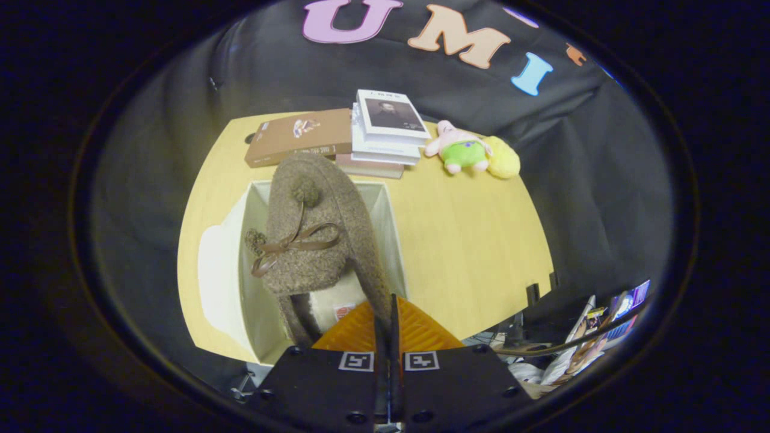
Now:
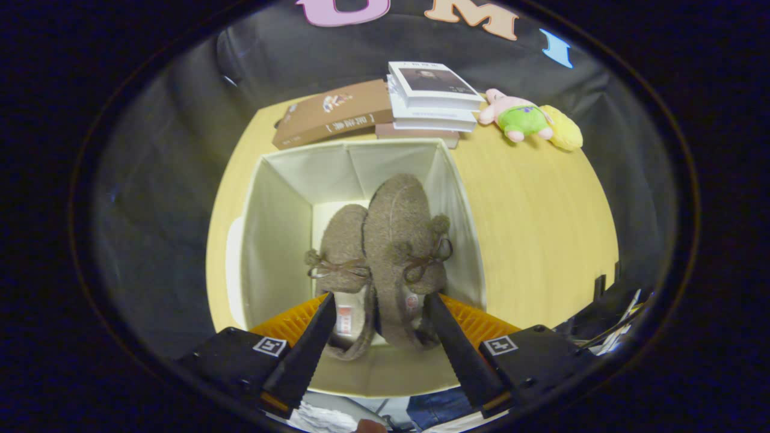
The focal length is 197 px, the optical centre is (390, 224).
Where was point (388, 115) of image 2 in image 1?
[347, 148]
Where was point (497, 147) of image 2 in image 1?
[437, 177]
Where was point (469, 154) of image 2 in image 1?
[410, 184]
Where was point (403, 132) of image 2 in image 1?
[358, 162]
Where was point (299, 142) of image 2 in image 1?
[268, 162]
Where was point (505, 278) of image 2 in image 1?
[435, 285]
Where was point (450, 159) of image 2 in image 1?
[389, 198]
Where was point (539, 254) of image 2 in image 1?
[466, 266]
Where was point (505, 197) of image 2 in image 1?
[436, 220]
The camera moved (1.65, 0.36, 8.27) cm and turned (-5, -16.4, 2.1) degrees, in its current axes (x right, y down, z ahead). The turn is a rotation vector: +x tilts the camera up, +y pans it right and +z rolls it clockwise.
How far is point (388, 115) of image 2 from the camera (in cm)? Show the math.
Same point in image 1: (347, 148)
Lens distortion: too large to triangulate
Estimated depth ≈ 33.0 cm
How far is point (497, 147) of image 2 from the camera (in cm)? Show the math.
Same point in image 1: (437, 177)
Lens distortion: too large to triangulate
Estimated depth ≈ 38.6 cm
